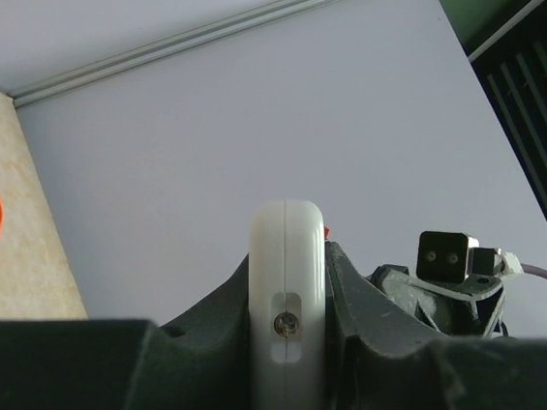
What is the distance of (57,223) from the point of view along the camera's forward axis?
85.4 cm

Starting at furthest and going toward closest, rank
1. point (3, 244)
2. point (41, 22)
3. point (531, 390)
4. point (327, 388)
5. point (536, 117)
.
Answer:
1. point (536, 117)
2. point (41, 22)
3. point (3, 244)
4. point (327, 388)
5. point (531, 390)

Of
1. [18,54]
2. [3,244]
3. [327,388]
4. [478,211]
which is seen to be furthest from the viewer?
[478,211]

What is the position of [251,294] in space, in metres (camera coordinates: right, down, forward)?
(-0.005, 0.019, 0.089)

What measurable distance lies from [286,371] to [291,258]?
2.3 centimetres

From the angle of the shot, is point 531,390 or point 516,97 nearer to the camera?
point 531,390

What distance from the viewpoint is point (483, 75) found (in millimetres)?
2538

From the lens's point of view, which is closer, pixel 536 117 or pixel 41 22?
pixel 41 22

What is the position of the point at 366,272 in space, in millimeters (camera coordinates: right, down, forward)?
(192, 138, 854)

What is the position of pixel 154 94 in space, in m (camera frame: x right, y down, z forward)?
(-0.250, -0.234, 0.891)

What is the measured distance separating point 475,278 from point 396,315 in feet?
0.767

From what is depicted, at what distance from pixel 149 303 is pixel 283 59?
1.898 feet

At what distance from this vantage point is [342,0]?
0.919 metres

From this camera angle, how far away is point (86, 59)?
85.0 centimetres

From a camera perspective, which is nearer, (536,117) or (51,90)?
(51,90)

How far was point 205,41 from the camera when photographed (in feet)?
2.939

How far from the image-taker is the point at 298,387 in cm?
8.6

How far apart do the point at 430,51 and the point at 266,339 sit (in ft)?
3.183

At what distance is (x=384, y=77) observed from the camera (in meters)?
0.902

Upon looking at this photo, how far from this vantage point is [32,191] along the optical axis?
2.497ft

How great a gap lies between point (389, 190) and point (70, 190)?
656mm

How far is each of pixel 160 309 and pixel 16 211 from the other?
1.028 feet

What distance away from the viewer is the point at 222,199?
0.870 m
